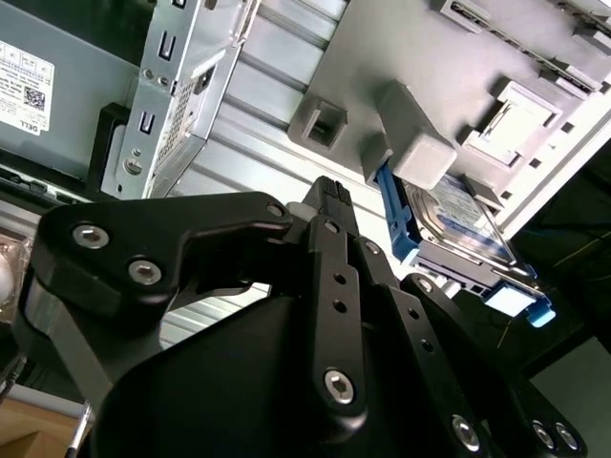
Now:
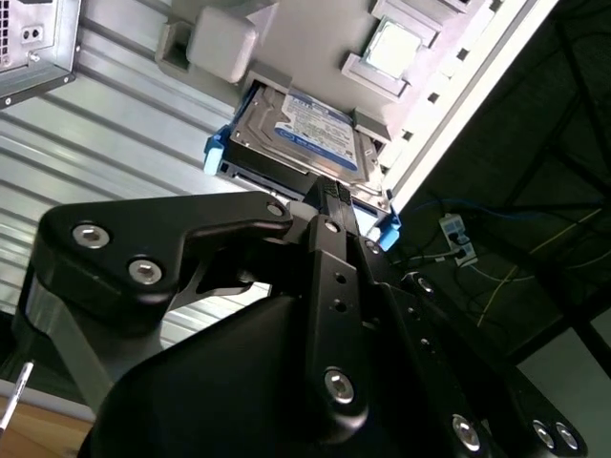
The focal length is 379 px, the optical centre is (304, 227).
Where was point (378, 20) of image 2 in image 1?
[501, 103]
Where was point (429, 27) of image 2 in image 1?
[547, 109]
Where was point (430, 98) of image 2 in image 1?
[531, 164]
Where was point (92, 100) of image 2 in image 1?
[217, 162]
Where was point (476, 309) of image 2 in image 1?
[498, 319]
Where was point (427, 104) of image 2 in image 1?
[529, 169]
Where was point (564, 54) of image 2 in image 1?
hidden
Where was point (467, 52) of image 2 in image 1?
[572, 126]
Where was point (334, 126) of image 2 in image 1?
[462, 199]
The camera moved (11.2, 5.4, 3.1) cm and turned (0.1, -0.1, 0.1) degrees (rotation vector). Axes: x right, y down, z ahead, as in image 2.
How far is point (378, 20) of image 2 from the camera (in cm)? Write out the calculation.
Same point in image 1: (501, 103)
Lens distortion: small
With the camera's turn undone = (501, 103) rotated by (-0.1, 0.1, -0.1) degrees = (502, 103)
Disparity in x = 502 − 378 = 124 px
Pixels from centre = 502 − 304 = 198 px
Depth = (focal length × move right − pixels from centre × move ahead) / disparity = (379 × 11.2 − 198 × 3.1) / 124 = (4244.8 − 613.8) / 124 = 3631 / 124 = 29.3 cm
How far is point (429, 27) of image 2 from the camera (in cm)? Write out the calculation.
Same point in image 1: (547, 109)
Lens distortion: small
With the camera's turn undone = (547, 109) rotated by (-0.1, 0.1, -0.1) degrees = (548, 109)
Disparity in x = 548 − 429 = 119 px
Pixels from centre = 548 − 304 = 244 px
Depth = (focal length × move right − pixels from centre × move ahead) / disparity = (379 × 11.2 − 244 × 3.1) / 119 = (4244.8 − 756.4) / 119 = 3488.4 / 119 = 29.3 cm
